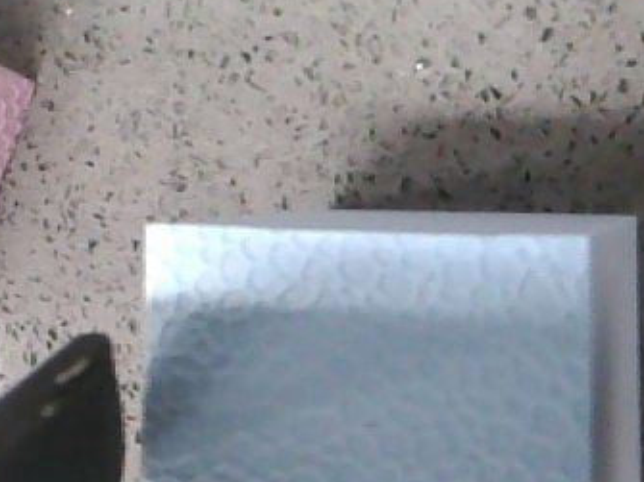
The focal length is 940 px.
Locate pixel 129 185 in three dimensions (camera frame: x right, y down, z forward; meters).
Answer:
(-0.040, -0.012, 0.203)

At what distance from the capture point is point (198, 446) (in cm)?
12.8

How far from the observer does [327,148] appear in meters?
0.18

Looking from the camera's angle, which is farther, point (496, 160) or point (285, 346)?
point (496, 160)

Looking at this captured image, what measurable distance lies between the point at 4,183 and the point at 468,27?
0.11 metres

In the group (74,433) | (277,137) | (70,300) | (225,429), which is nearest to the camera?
(74,433)

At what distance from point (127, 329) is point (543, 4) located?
0.11 meters

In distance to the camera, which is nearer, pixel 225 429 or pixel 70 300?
pixel 225 429

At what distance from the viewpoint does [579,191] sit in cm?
16.7

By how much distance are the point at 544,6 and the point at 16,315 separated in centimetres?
13.0

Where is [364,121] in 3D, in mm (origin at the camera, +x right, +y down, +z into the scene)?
(8, -23, 182)

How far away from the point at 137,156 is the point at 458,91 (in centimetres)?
7.0

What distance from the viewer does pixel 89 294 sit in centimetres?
20.8

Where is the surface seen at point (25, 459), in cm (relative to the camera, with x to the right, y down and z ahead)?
(-2.8, 2.0, 9.6)

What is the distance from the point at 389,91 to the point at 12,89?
0.08 meters

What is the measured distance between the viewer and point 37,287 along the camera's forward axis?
21.3 centimetres

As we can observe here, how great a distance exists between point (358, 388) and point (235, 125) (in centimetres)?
8.7

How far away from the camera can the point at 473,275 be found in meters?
0.11

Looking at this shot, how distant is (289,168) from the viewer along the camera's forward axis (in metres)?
0.19

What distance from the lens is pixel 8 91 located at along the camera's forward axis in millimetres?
205

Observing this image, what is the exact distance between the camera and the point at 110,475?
4.61 inches

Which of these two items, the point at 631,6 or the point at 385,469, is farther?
the point at 631,6

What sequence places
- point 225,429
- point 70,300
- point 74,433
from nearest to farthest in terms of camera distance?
1. point 74,433
2. point 225,429
3. point 70,300
